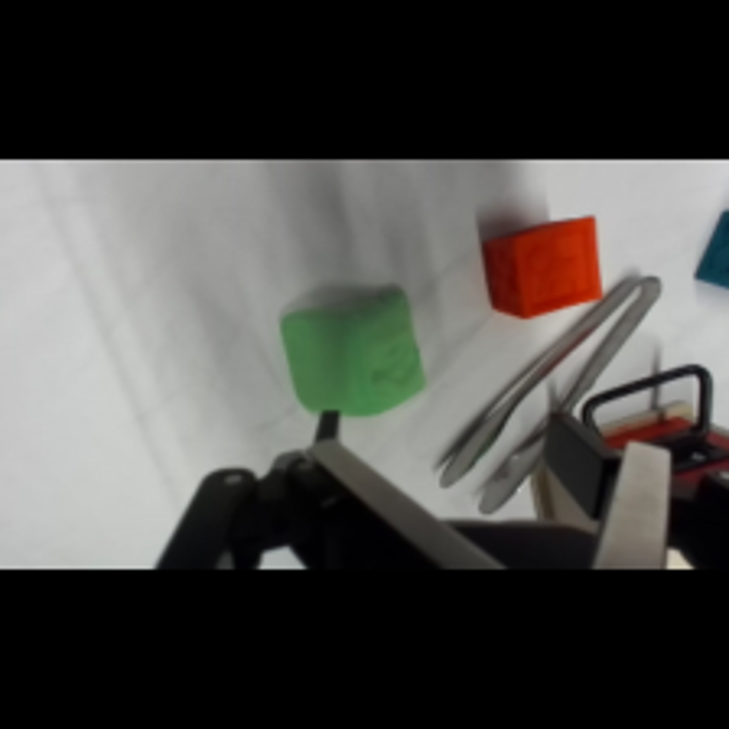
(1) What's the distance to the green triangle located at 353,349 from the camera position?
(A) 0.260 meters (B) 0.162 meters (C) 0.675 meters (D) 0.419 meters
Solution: (A) 0.260 meters
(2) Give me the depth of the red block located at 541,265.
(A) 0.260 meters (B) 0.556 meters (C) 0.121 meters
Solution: (A) 0.260 meters
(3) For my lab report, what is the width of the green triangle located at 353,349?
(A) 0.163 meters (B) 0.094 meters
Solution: (B) 0.094 meters
